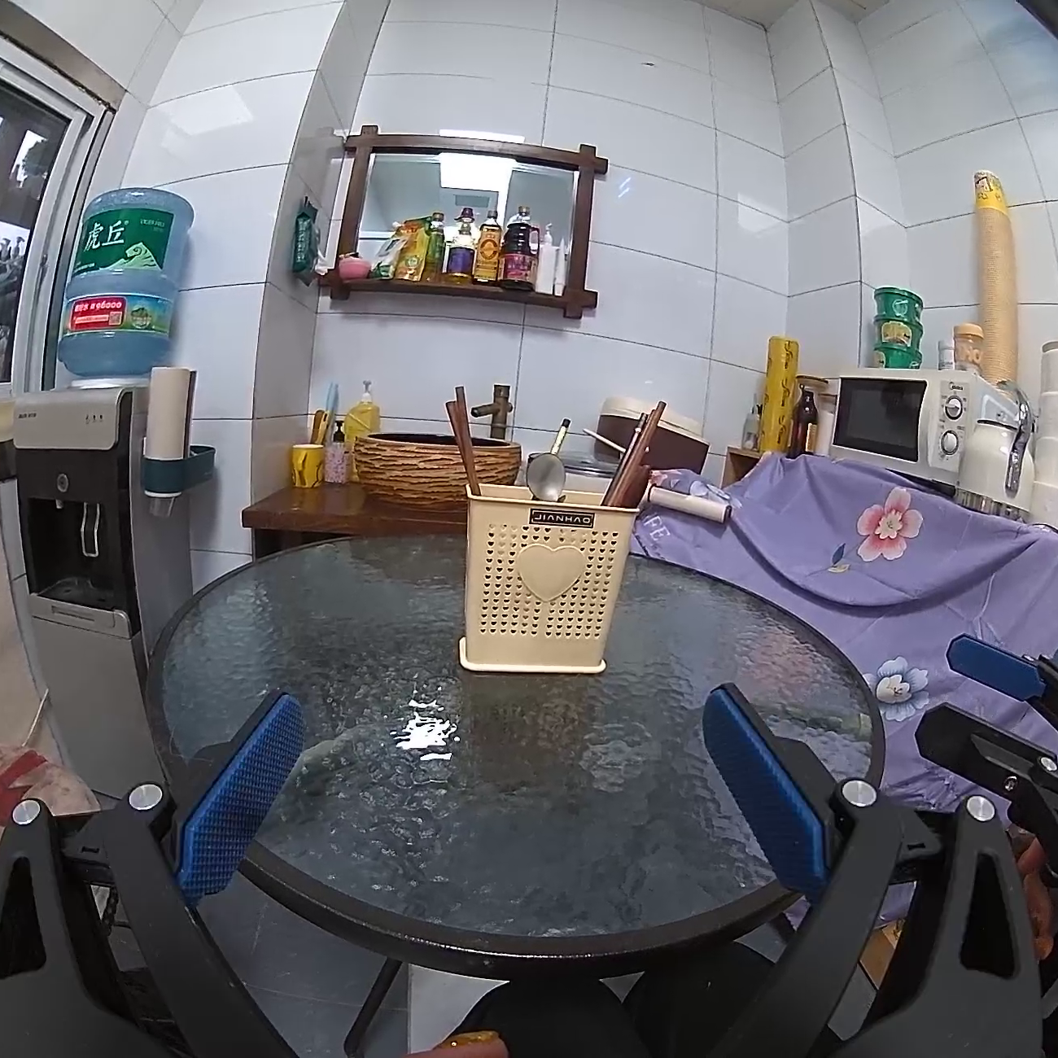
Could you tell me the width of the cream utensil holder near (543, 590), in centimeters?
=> Approx. 13.3 cm.
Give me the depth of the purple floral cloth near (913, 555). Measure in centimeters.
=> Approx. 69.4 cm.
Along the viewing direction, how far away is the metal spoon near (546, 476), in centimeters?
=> Approx. 42.1 cm.
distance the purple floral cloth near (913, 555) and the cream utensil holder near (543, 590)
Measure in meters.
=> Approx. 0.775 m.
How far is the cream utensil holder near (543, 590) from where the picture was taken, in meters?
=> Approx. 0.420 m.
